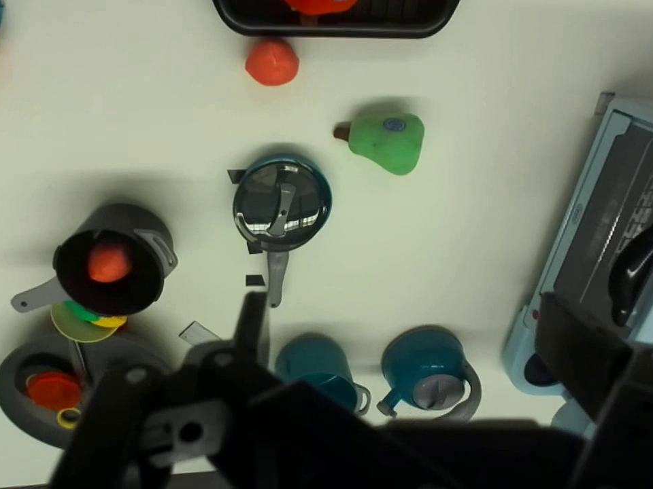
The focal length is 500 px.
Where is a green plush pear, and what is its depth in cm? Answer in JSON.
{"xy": [390, 142], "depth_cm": 53.4}
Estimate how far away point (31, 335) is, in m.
0.68
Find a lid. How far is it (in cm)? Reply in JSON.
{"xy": [277, 210], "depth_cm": 58.8}
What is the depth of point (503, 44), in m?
0.55
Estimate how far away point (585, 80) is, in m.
0.58
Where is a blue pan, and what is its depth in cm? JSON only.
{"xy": [276, 268], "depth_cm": 63.3}
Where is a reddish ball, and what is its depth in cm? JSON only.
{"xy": [109, 263], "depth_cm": 58.1}
